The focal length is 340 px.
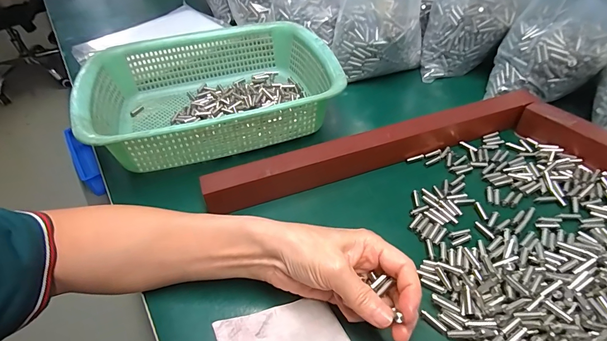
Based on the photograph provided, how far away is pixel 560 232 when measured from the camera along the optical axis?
0.311 metres

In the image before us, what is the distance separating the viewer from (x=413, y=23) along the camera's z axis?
1.584 ft

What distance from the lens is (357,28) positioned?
1.562 ft

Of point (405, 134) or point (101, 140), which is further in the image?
point (405, 134)

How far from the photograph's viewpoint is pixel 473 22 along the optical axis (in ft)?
1.515

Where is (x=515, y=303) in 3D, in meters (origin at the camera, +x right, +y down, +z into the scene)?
(0.163, 0.102, 0.262)

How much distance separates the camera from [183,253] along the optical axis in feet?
0.888

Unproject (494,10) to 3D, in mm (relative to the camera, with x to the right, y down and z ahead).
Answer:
(259, -217, 464)

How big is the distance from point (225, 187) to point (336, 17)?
36.1 centimetres

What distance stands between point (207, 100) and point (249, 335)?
34.7cm

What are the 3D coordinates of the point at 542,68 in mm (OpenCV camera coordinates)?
(289, -123, 413)

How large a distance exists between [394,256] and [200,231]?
0.151 m

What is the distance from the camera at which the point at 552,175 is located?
35.8 centimetres

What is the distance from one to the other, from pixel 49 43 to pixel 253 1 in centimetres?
229.5

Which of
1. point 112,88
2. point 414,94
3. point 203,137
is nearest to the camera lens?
point 203,137

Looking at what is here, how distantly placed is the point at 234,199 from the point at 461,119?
26.8 centimetres

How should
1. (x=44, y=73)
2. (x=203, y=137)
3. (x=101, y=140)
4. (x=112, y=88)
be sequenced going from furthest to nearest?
(x=44, y=73)
(x=112, y=88)
(x=203, y=137)
(x=101, y=140)

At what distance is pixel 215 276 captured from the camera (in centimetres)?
27.8

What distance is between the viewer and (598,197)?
33.5cm

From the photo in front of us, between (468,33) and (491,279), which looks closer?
(491,279)

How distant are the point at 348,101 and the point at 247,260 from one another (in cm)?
34.3

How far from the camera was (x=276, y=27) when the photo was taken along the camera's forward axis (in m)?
0.509
